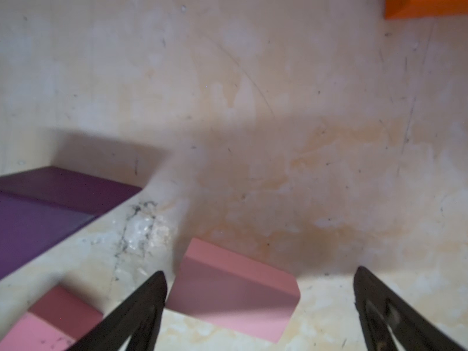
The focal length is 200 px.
<question>In the camera image, which way does the gripper travel when it goes straight from the orange block at <407, 12> over to the pink end block at <227, 290>: right or left?</question>
<answer>Left.</answer>
<question>If the image were rotated 180 degrees, which side of the orange block at <407, 12> would the pink end block at <227, 290> be on, right or left?</question>
<answer>Right.</answer>
<question>If pixels are streamed from the bottom row upward, does the pink end block at <227, 290> arrive before the orange block at <407, 12>?</question>
<answer>Yes.</answer>
